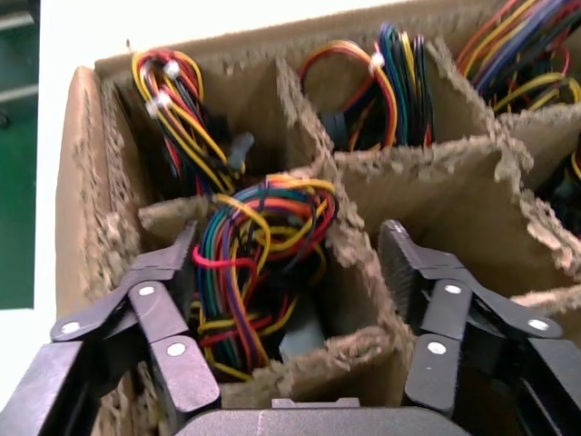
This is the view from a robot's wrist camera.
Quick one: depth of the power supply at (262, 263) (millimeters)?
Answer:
It's roughly 177mm from the lens.
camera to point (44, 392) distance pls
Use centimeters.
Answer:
I'd say 7.3cm.
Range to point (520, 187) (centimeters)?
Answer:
Depth: 20.6cm.
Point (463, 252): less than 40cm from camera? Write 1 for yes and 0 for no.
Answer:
1
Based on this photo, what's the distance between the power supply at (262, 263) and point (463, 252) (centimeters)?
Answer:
13.0cm or so.
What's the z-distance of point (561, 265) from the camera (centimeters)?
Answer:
Looks like 17.9cm.
